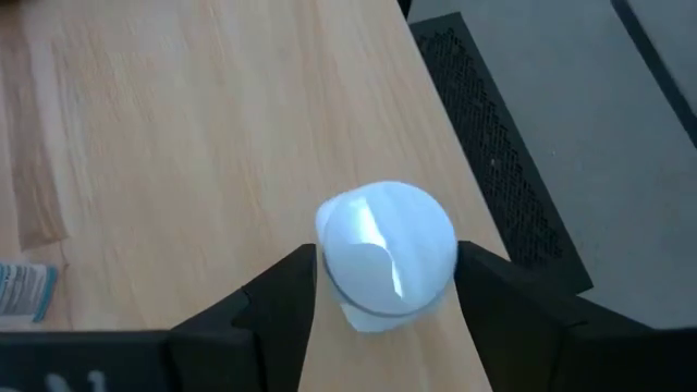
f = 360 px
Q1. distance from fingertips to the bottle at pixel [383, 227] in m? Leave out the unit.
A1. 0.015

